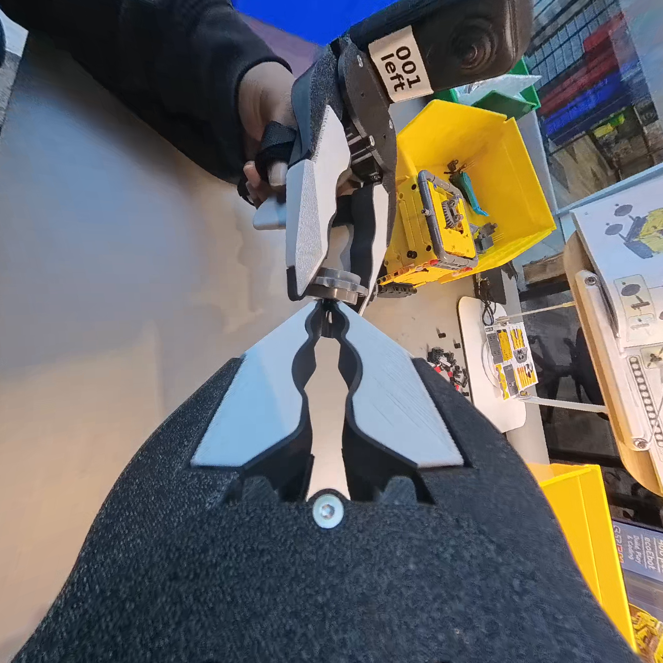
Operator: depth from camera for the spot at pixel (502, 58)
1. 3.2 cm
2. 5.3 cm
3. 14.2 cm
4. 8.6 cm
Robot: 3
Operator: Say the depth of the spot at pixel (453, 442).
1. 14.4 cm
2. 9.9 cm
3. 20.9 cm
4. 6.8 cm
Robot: 4
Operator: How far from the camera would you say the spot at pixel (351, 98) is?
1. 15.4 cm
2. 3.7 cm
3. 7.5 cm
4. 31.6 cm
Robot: 1
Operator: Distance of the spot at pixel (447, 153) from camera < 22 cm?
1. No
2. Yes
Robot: 1
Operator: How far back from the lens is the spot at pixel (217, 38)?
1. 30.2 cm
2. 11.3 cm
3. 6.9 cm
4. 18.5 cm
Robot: 4
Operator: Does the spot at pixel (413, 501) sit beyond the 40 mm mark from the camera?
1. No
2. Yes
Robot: 2
